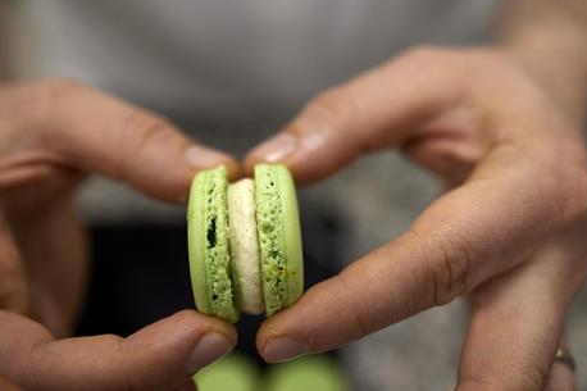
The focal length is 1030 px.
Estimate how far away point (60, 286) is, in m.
0.39
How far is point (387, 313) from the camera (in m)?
0.31
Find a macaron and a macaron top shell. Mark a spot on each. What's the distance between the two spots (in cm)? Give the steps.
Macaron: pixel (245, 242), depth ≈ 31.3 cm
Macaron top shell: pixel (210, 245), depth ≈ 30.8 cm
Difference in the image plane ≈ 1.0 cm
Depth difference = 31.3 - 30.8 = 0.5 cm
Distance = √(difference in the image plane² + depth difference²) = √(1.0² + 0.5²) = 1.1 cm
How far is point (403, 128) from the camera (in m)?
0.37
